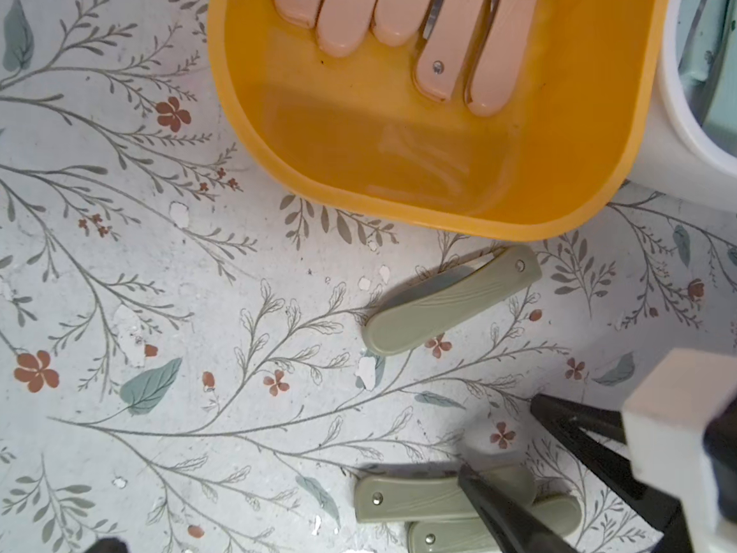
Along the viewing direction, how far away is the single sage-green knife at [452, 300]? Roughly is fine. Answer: 22 cm
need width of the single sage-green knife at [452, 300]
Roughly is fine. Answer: 3 cm
